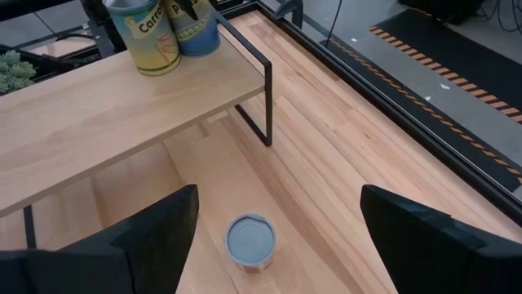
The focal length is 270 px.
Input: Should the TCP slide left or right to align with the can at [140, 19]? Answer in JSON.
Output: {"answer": "left"}
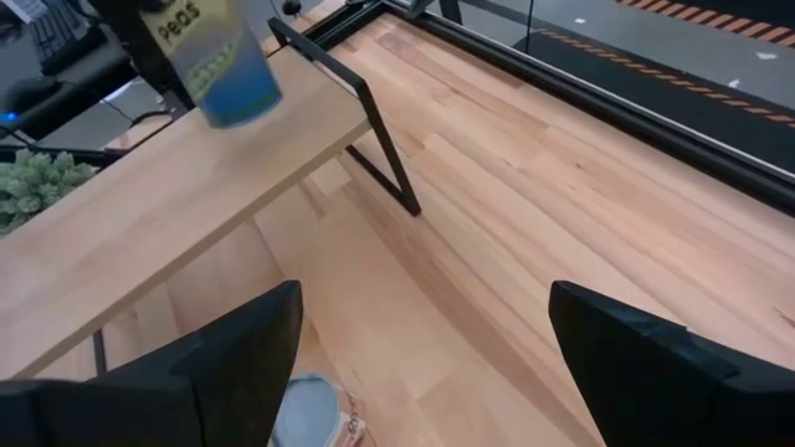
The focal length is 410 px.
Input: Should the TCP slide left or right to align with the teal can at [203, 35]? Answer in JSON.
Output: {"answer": "left"}
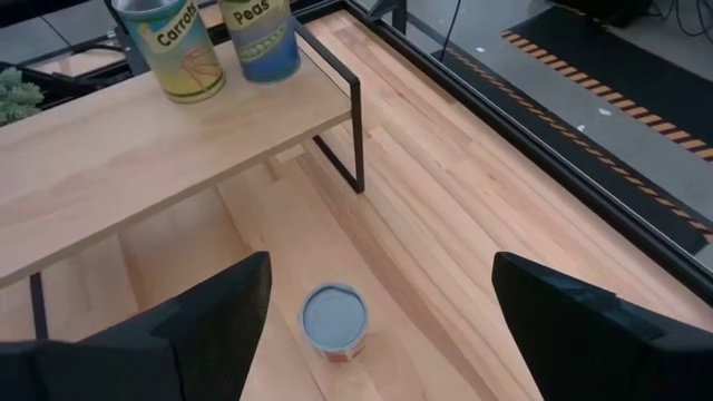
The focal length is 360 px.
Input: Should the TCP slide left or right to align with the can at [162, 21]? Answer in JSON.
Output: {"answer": "left"}
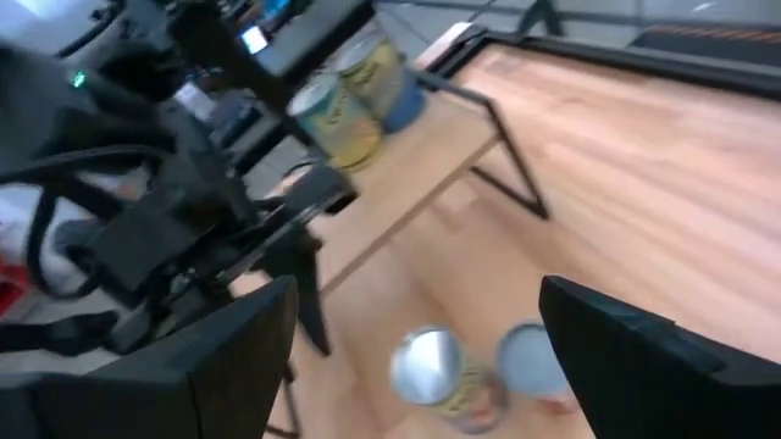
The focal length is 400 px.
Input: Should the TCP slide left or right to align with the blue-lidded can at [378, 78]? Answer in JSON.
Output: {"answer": "left"}
